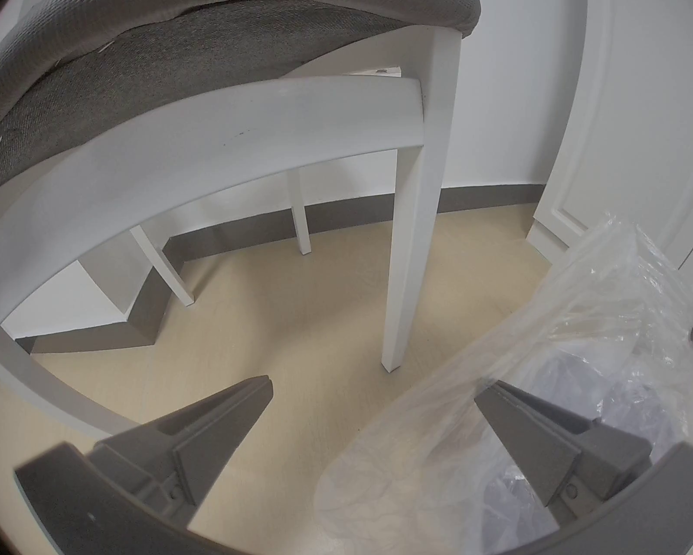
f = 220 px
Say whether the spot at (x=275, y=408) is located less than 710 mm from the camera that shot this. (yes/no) Yes
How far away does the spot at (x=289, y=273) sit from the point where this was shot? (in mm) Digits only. 553
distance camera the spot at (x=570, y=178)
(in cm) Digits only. 36.5
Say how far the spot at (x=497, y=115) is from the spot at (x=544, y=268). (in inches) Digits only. 18.9
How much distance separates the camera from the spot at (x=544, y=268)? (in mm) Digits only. 494
